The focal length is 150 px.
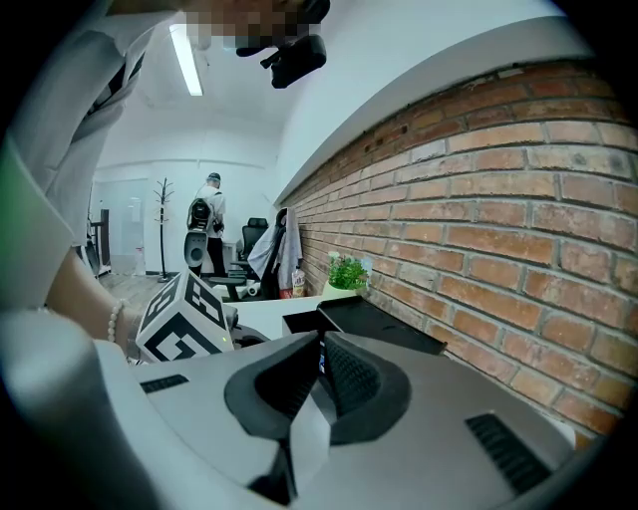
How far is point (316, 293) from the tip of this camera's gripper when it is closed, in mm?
904

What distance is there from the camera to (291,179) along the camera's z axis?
124.5 cm

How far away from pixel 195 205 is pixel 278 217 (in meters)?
1.36

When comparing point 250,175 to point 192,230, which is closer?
point 192,230

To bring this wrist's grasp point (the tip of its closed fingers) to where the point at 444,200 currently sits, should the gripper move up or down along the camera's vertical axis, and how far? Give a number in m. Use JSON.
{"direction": "up", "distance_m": 0.191}

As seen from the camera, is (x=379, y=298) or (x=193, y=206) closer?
(x=379, y=298)

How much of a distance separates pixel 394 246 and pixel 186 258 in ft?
7.57

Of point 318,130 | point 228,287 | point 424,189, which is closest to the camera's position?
point 424,189

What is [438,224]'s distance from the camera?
316 mm

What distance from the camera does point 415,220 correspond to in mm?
378

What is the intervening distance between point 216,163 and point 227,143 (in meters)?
0.44

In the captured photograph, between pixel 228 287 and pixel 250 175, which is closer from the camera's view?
pixel 228 287

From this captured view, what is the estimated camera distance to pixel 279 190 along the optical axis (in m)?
1.87

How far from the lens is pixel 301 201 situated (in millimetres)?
1426

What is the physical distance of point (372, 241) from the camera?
21.17 inches

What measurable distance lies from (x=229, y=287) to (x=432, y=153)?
3.992ft

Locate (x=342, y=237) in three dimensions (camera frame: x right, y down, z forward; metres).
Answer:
(0.104, -0.092, 0.727)

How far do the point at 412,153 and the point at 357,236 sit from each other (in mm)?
368

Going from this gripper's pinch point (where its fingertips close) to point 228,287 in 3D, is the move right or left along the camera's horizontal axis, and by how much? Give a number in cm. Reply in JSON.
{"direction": "left", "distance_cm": 62.4}

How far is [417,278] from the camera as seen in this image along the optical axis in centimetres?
36.7

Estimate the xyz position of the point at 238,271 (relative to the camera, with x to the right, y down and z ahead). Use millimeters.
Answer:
(-756, 140, 1266)

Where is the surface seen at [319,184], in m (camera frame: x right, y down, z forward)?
(-0.014, -0.521, 1.029)

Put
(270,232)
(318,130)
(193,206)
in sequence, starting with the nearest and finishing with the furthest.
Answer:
(318,130)
(270,232)
(193,206)

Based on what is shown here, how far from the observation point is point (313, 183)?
1143mm

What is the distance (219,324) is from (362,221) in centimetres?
58.9

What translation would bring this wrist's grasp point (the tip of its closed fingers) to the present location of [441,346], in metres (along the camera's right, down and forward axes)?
(0.220, 0.108, 0.094)

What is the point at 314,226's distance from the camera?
1069mm
